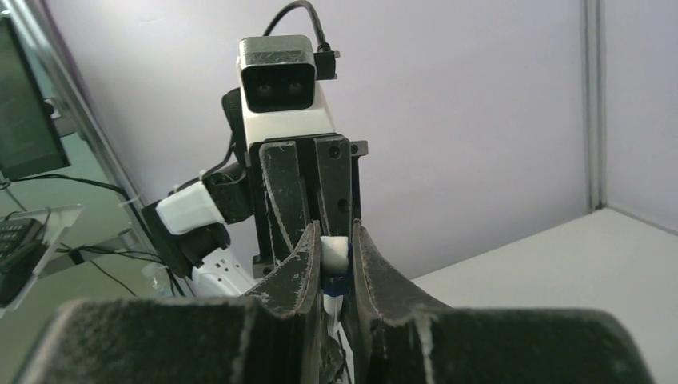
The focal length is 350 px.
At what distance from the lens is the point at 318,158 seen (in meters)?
0.203

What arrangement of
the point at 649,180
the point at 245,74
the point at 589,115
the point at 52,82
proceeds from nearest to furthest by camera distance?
1. the point at 245,74
2. the point at 52,82
3. the point at 649,180
4. the point at 589,115

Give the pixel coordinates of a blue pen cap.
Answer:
(336, 280)

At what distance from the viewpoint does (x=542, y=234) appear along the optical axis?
0.811 m

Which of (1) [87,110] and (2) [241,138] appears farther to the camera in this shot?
(1) [87,110]

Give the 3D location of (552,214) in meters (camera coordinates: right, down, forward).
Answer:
(0.547, 0.058, 0.889)

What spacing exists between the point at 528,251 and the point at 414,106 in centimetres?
41.4

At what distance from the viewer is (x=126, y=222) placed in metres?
0.683

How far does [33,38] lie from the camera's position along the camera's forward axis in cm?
55.6

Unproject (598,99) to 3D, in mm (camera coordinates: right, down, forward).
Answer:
(582, -210, 774)

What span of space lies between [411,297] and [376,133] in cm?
68.5

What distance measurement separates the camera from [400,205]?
0.808 m

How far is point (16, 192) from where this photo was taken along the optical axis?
0.637m

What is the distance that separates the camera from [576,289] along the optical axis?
0.638m

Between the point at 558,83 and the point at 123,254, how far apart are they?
1.011 m

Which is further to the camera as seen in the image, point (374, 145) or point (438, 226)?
point (438, 226)

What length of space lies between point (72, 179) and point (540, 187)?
102.3 cm

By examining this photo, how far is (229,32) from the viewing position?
62.8cm
